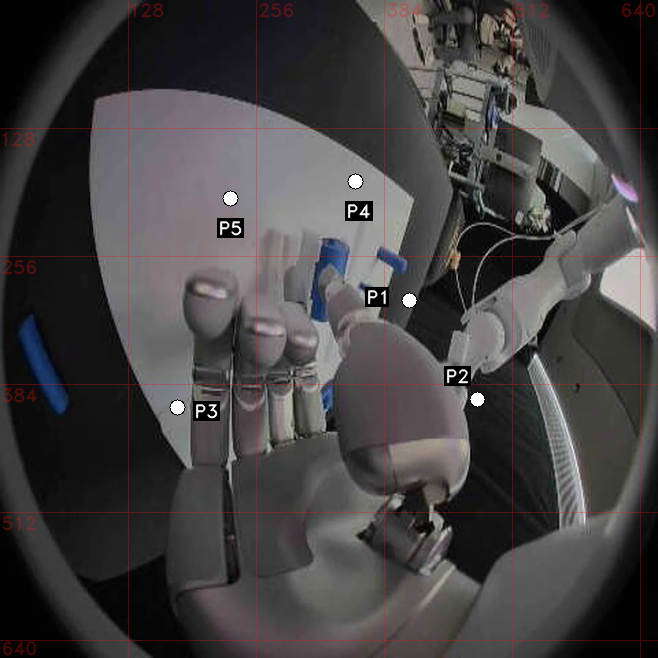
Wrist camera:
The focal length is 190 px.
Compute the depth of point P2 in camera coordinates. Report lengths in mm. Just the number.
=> 1183
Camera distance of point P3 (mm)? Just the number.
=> 122
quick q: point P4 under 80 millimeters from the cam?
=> No.
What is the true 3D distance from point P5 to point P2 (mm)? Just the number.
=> 1809
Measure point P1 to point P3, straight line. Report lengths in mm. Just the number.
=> 624
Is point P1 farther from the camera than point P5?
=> Yes.
